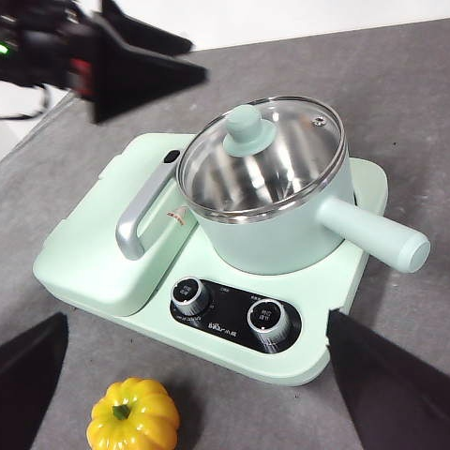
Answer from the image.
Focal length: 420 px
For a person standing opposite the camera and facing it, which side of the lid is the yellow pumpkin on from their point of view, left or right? right
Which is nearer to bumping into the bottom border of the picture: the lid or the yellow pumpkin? the yellow pumpkin
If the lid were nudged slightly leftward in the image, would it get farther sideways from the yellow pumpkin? no
